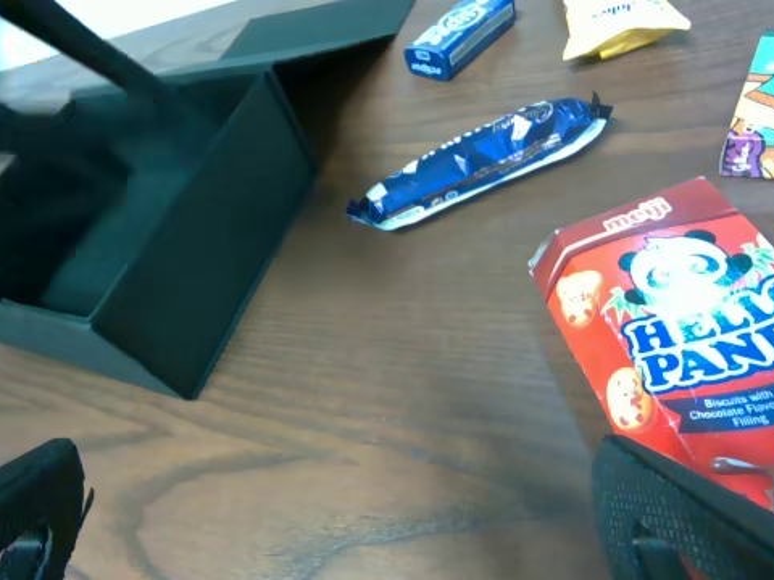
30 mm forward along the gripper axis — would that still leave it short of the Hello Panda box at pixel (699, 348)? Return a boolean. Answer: True
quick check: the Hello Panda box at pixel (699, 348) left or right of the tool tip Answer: Right, as far as I can tell.
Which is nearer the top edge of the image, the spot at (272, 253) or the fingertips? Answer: The spot at (272, 253) is nearer the top of the image than the fingertips.
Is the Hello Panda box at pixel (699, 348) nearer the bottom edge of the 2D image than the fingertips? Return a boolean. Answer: False.
